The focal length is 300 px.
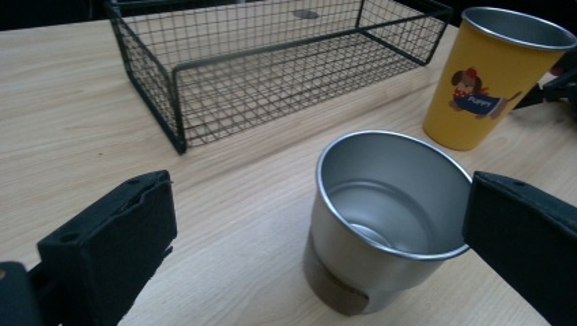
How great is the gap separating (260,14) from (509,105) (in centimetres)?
40.3

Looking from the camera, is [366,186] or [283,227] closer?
[366,186]

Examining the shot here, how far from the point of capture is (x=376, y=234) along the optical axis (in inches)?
8.05

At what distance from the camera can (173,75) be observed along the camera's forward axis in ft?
0.65

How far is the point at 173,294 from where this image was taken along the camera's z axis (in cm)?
17.5

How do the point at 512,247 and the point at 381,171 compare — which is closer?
the point at 512,247

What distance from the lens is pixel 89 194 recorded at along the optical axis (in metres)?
0.22

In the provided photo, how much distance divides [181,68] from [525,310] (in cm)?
27.6

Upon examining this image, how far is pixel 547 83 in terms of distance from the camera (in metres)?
0.32

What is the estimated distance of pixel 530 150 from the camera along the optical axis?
0.31 metres

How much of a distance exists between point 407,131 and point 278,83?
156mm

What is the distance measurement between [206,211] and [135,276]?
0.494ft

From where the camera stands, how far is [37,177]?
0.22 meters

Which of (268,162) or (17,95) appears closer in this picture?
(268,162)

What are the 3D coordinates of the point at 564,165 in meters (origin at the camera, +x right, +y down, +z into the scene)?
(0.281, 0.002, 0.299)

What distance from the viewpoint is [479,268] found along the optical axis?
207mm

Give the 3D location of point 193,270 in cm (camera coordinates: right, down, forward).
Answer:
(-6.0, 6.8, 18.6)

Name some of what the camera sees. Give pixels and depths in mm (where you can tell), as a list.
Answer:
- cartoon dog (478, 103): 255 mm
- bare steel cup (385, 218): 198 mm
- black wire basket (266, 61)
- small dark round disc (305, 14): 525 mm
